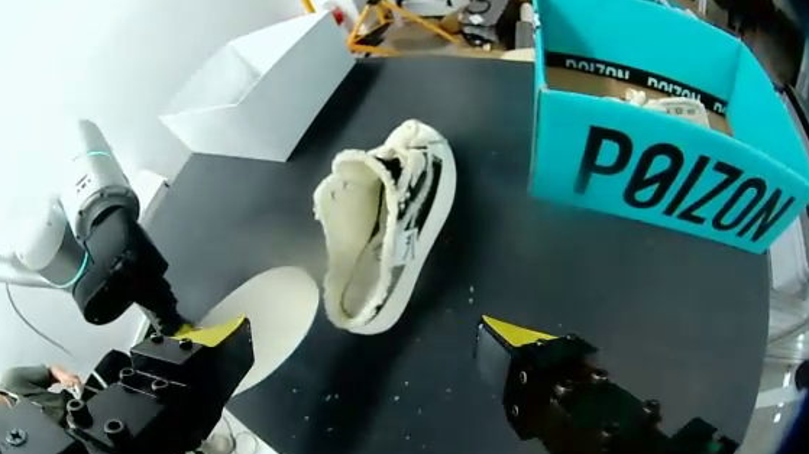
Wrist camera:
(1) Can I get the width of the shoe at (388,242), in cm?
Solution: roughly 13.2 cm
